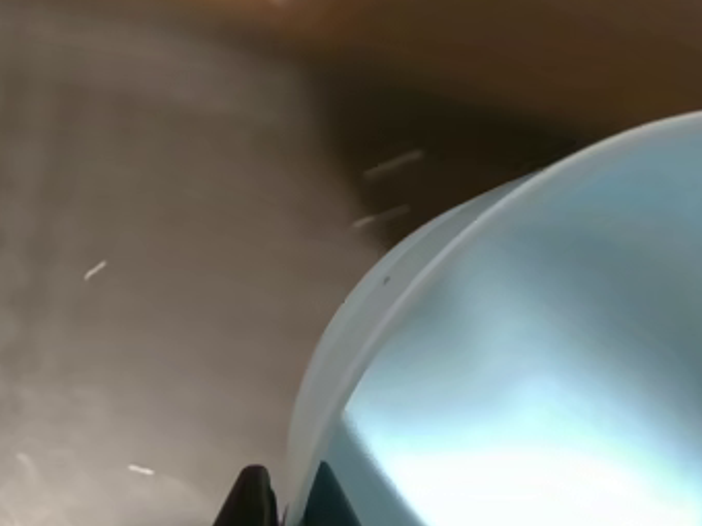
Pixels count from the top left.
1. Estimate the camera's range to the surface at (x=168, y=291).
about 20.6 centimetres
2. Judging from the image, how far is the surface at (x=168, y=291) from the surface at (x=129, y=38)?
about 7.9 centimetres
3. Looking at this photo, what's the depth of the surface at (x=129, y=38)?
about 20.0 centimetres
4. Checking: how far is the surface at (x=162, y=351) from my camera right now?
about 20.6 centimetres
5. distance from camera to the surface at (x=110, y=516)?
about 20.6 centimetres
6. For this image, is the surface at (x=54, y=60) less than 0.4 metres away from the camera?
yes
